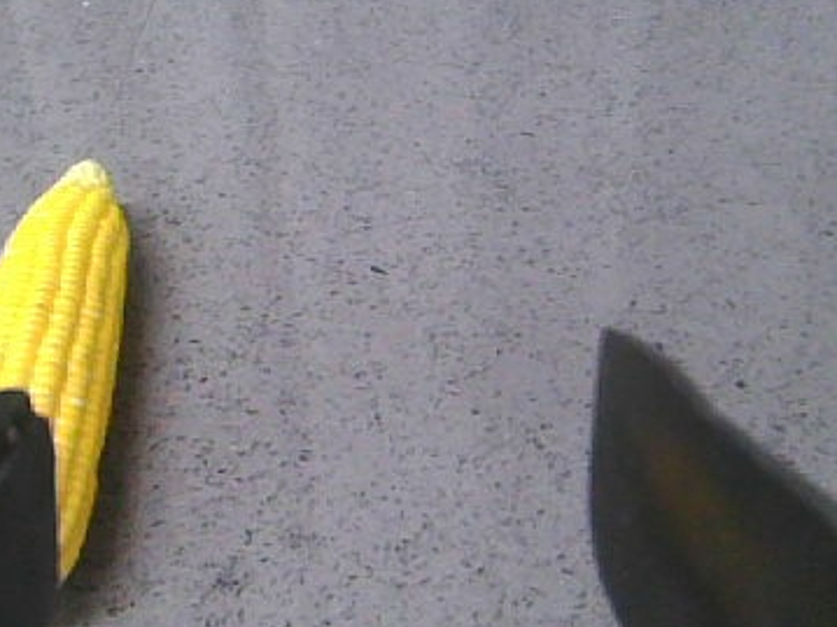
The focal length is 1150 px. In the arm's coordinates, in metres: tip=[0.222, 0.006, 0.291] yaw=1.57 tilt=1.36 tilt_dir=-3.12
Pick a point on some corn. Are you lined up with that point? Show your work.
Corn: pixel (43, 332)
Where the gripper would land if lowered straight down: below the picture
Error right in the picture ≈ -0.096 m
Error up in the picture ≈ 0.173 m
Picture right, in the arm's axes = (cos(yaw), sin(yaw)) = (cos(1.57), sin(1.57)) = (0.001, 1.000)
Picture up, in the arm's axes = (-sin(yaw), cos(yaw)) = (-1.000, 0.001)
Move = error right · picture right + error up · picture up = -0.096 · (0.001, 1.000) + 0.173 · (-1.000, 0.001) = (-0.173, -0.096) m
Goal = tip + move = (0.222, 0.006) + (-0.173, -0.096) = (0.049, -0.090) m
Length of the move = √((-0.173)² + (-0.096)²) = 0.198 m
Lined up (within 0.02 m)? 0.198 ≥ 0.02, so no
